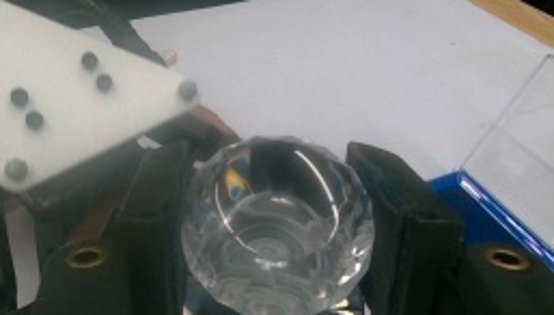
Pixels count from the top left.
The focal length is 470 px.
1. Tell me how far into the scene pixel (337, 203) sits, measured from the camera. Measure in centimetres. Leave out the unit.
9
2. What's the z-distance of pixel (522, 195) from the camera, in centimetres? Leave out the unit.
32
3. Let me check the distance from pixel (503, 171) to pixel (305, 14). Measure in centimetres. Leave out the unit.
27
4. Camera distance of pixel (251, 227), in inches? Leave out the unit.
3
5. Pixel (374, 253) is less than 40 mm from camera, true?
no
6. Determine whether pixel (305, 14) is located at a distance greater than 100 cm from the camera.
no
